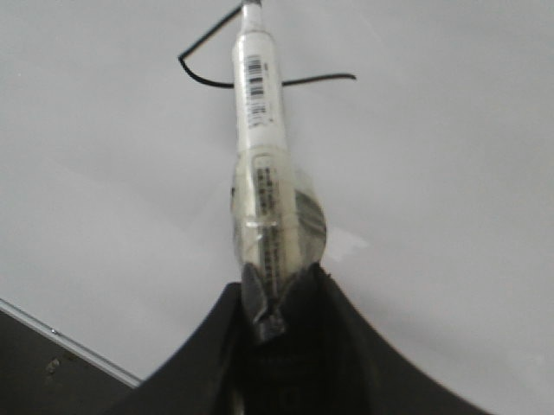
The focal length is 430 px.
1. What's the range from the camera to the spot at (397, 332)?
About 0.231 m
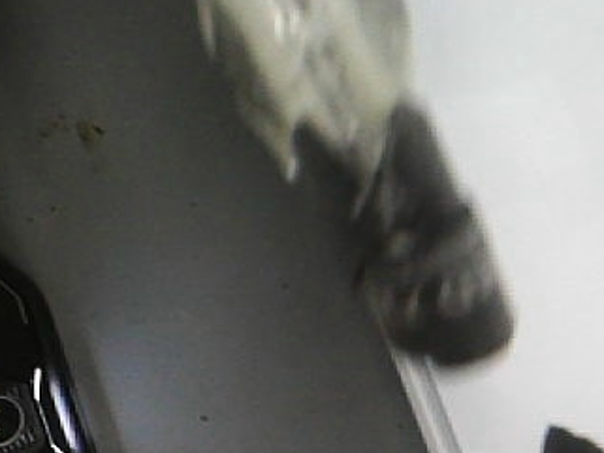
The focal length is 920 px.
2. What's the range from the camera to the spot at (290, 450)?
About 1.046 m
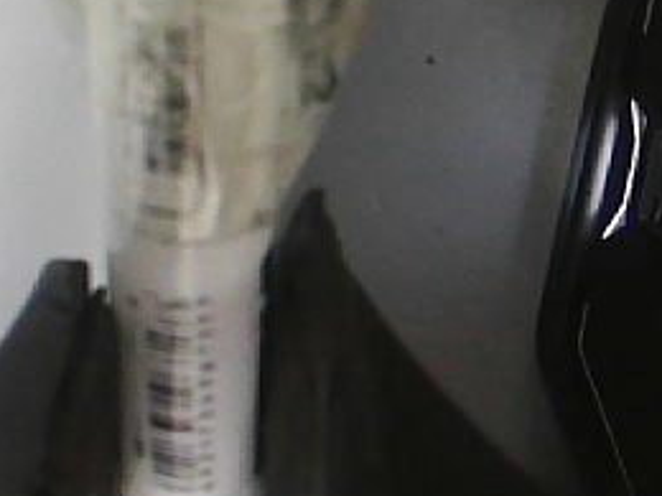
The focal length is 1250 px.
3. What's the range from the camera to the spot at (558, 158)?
About 1.049 m
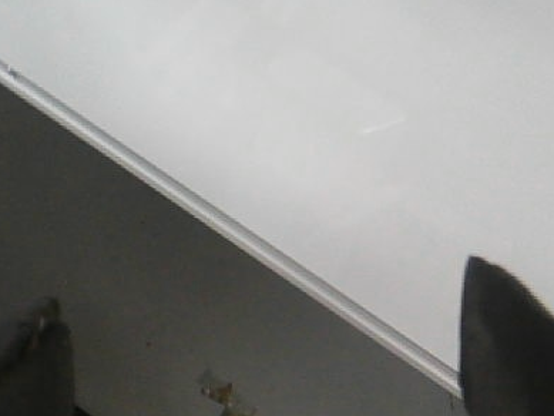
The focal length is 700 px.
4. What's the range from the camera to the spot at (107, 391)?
About 1.125 m
